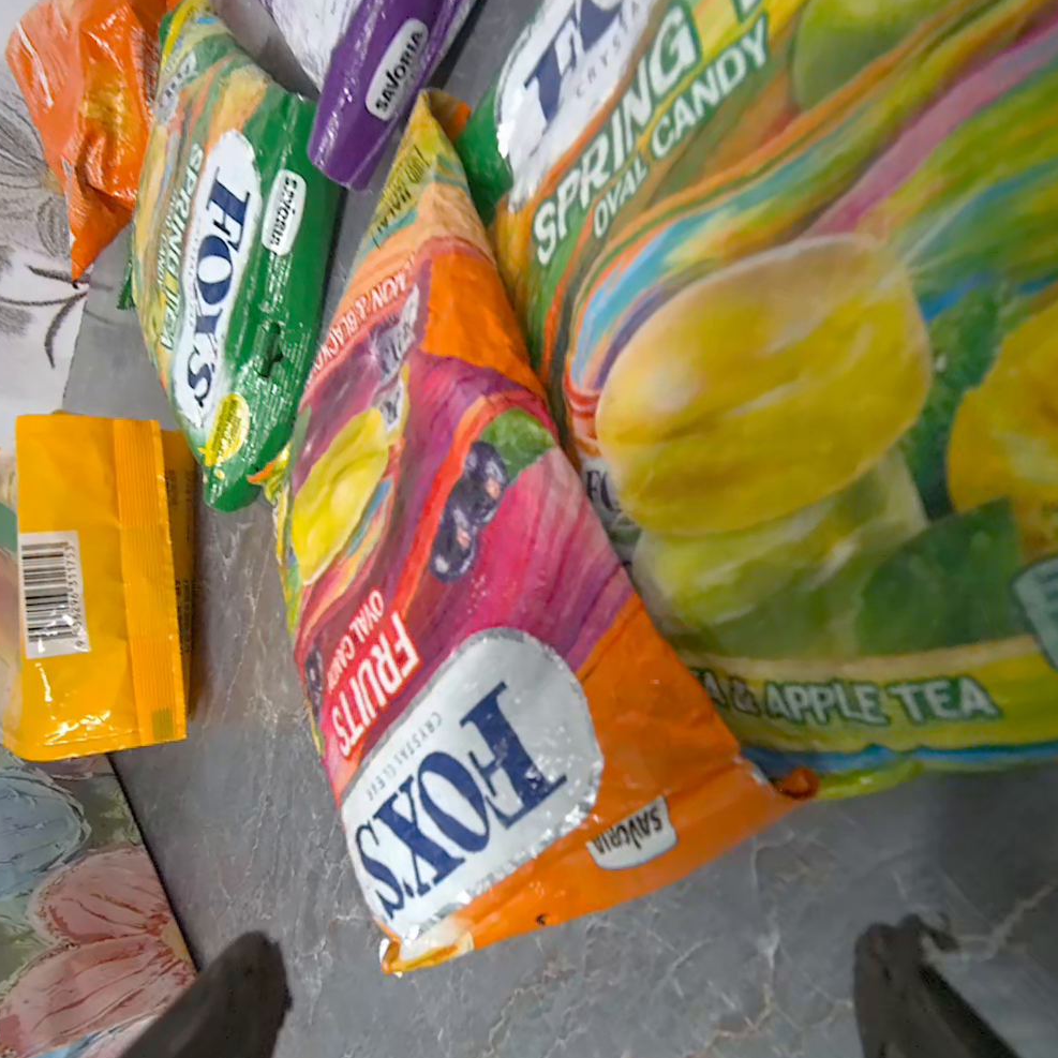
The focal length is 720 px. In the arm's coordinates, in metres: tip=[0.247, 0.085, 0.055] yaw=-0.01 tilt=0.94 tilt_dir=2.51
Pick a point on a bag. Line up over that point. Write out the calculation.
Bag: at (1031, 270)
Where the gripper would land: (760, 883)
Offset right in the picture ≈ 0.050 m
Offset up in the picture ≈ 0.077 m
Picture right, in the arm's axes = (cos(yaw), sin(yaw)) = (cos(-0.01), sin(-0.01)) = (1.000, -0.010)
Picture up, in the arm's axes = (-sin(yaw), cos(yaw)) = (0.010, 1.000)
Move = offset right × picture right + offset up × picture up = 0.050 × (1.000, -0.010) + 0.077 × (0.010, 1.000) = (0.051, 0.076) m
Goal = tip + move = (0.247, 0.085) + (0.051, 0.076) = (0.298, 0.161) m
Length of the move = √(0.051² + 0.076²) = 0.092 m
Lined up before moving (within 0.02 m)? 0.092 ≥ 0.02, so no
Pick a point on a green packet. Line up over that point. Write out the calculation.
Green packet: at (238, 203)
Where the gripper would land: (760, 883)
Offset right in the picture ≈ -0.173 m
Offset up in the picture ≈ 0.164 m
Picture right, in the arm's axes = (cos(yaw), sin(yaw)) = (cos(-0.01), sin(-0.01)) = (1.000, -0.010)
Picture up, in the arm's axes = (-sin(yaw), cos(yaw)) = (0.010, 1.000)
Move = offset right × picture right + offset up × picture up = -0.173 × (1.000, -0.010) + 0.164 × (0.010, 1.000) = (-0.171, 0.166) m
Goal = tip + move = (0.247, 0.085) + (-0.171, 0.166) = (0.076, 0.251) m
Length of the move = √((-0.171)² + 0.166²) = 0.238 m
Lined up before moving (within 0.02 m)? 0.238 ≥ 0.02, so no
